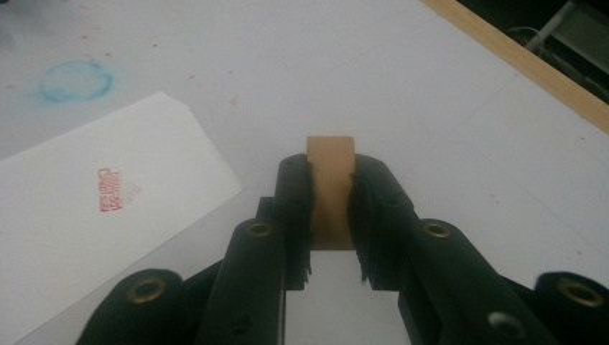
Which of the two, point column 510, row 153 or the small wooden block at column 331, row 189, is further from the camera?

point column 510, row 153

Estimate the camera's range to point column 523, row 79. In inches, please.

approx. 13.9 in

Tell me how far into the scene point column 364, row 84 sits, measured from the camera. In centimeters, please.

approx. 30.0 cm

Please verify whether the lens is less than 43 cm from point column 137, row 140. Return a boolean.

true

